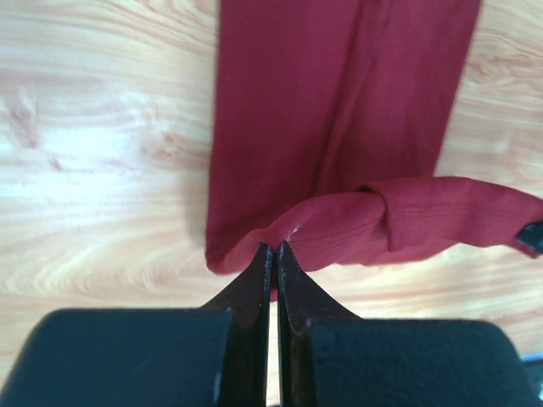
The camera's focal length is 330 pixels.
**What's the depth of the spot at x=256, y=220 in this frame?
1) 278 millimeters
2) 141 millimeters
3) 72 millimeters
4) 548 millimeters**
1) 278 millimeters

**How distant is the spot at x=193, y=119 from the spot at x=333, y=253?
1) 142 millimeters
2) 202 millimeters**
1) 142 millimeters

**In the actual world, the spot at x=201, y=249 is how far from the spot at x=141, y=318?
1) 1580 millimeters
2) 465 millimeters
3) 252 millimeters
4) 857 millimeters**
3) 252 millimeters

